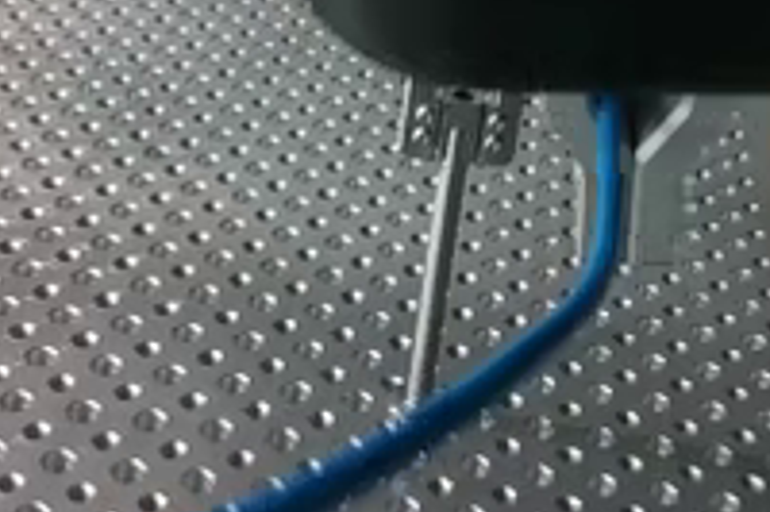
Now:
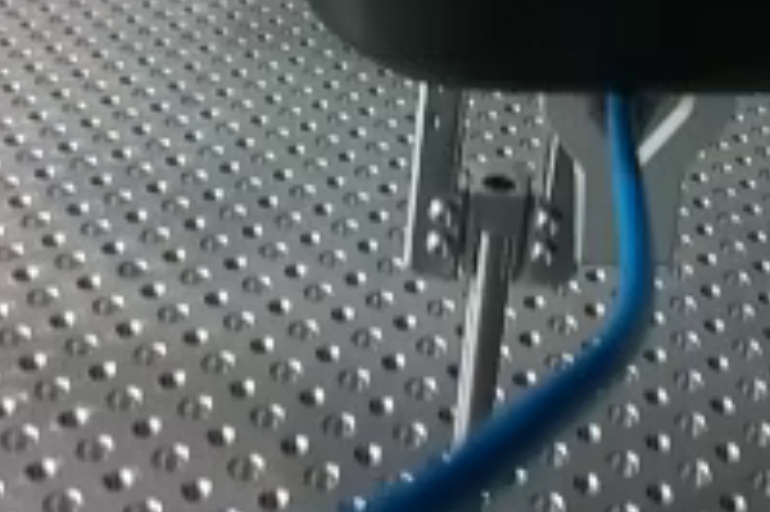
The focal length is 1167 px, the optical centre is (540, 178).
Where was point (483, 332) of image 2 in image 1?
[448, 197]
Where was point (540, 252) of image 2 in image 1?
[491, 142]
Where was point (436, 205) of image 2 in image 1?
[422, 109]
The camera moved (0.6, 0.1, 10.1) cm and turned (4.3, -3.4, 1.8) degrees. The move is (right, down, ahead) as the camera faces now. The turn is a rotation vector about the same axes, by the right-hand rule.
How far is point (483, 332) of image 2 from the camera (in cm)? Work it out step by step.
In image 1: (448, 197)
Lens distortion: small
Corrected for the turn = (448, 197) rotated by (-4.3, 3.4, -1.8) degrees = (519, 287)
Parallax in y = 287 − 332 = -45 px
Pixels from centre = 287 − 178 = 109 px
Depth = (focal length × move down − pixels from centre × move ahead) ÷ parallax = (1167 × 0.1 − 109 × 10.1) ÷ (-45) = (116.7 − 1100.9) ÷ (-45) = -984.2 ÷ (-45) = 21.9 cm
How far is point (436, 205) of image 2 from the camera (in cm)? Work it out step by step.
In image 1: (422, 109)
Lens distortion: small
Corrected for the turn = (422, 109) rotated by (-4.3, 3.4, -1.8) degrees = (491, 199)
Parallax in x = 491 − 436 = 55 px
Pixels from centre = 491 − 540 = -49 px
Depth = (focal length × move right − pixels from centre × move ahead) ÷ parallax = (1167 × 0.6 − (-49) × 10.1) ÷ 55 = (700.2 − (-494.9)) ÷ 55 = 1195.1 ÷ 55 = 21.7 cm
